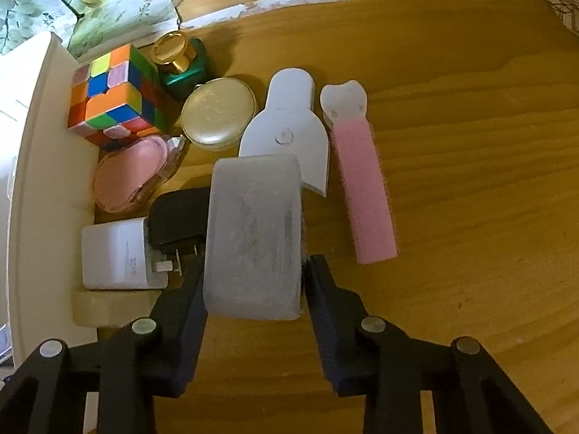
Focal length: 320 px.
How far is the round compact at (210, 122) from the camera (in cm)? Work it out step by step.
True size ≈ 5.5 cm
Endpoints: (196, 146), (238, 79)
Apparent size = sqrt((238 - 196)^2 + (146 - 79)^2) = 79 px
Distance from the camera = focal length * true size / apparent size = 320 * 5.5 / 79 = 22.3 cm
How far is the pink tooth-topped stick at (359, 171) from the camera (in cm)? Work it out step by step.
True size ≈ 2.4 cm
Endpoints: (340, 176), (381, 167)
Apparent size = sqrt((381 - 340)^2 + (176 - 167)^2) = 42 px
Distance from the camera = focal length * true size / apparent size = 320 * 2.4 / 42 = 18.3 cm
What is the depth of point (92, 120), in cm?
19.5
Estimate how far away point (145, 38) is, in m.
0.275
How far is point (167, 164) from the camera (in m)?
0.218
